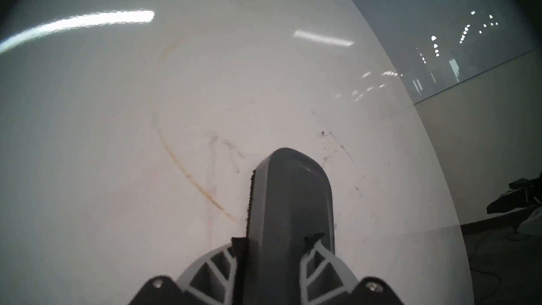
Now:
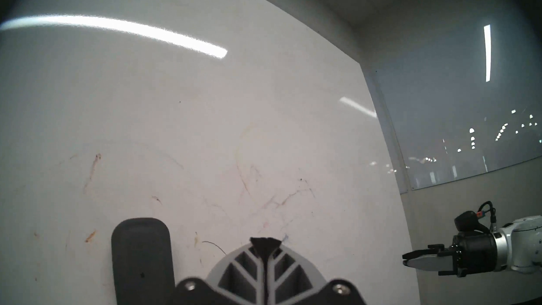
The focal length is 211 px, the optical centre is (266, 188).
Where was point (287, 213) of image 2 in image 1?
hidden
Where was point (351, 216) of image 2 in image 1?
[397, 162]
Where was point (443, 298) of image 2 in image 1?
[458, 212]
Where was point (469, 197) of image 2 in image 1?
[465, 102]
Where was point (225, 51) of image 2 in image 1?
out of view
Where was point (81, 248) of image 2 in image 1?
out of view
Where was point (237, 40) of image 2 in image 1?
out of view
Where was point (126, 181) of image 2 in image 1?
out of view
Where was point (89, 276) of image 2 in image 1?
out of view
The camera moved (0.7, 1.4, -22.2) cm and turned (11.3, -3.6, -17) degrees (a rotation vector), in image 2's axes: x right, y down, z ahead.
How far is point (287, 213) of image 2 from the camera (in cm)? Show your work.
Same point in image 1: hidden, so can't triangulate
Depth by eye ≈ 38.6 cm
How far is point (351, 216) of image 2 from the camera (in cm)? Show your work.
Same point in image 1: (397, 162)
Lens distortion: too large to triangulate
Depth by eye ≈ 52.0 cm
